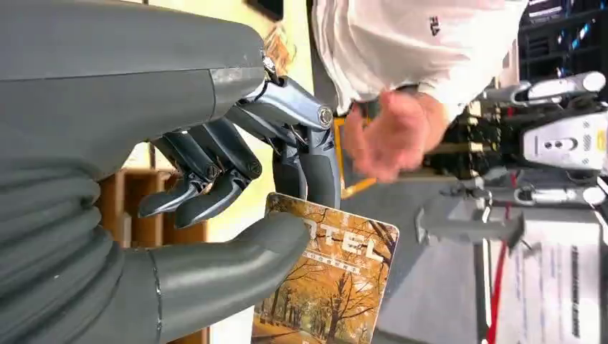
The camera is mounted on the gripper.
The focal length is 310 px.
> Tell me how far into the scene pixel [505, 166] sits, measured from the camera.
About 217 centimeters.
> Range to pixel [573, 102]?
About 179 centimeters.
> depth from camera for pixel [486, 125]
About 223 centimeters.
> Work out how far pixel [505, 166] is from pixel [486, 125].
About 32 centimeters.
